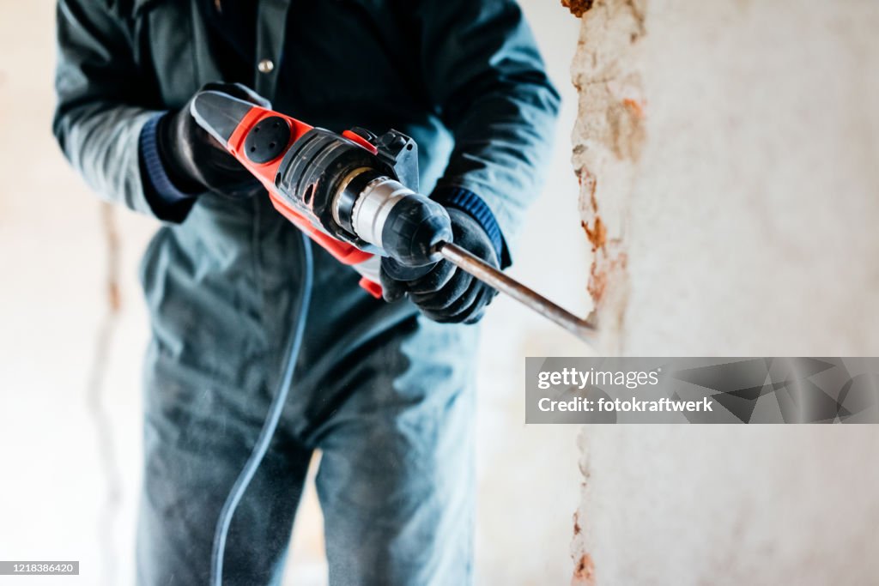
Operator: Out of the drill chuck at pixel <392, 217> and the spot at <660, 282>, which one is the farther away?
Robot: the spot at <660, 282>
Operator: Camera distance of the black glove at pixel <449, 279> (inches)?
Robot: around 30.9 inches
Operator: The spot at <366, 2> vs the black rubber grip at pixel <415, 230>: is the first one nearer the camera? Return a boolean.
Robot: false
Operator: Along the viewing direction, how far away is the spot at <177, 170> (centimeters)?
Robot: around 96.5 centimeters
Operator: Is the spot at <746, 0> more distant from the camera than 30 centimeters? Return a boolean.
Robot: true
